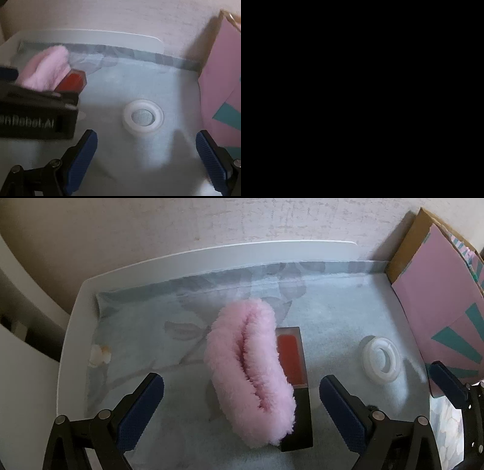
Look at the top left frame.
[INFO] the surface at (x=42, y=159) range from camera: 11.8 centimetres
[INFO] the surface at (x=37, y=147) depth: 12.4 centimetres
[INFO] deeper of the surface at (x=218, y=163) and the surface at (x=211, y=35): the surface at (x=211, y=35)
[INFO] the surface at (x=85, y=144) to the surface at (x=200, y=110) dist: 14.1 centimetres
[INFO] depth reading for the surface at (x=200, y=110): 16.7 centimetres
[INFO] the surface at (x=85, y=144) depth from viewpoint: 9.7 centimetres
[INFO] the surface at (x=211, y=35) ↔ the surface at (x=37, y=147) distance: 23.9 centimetres
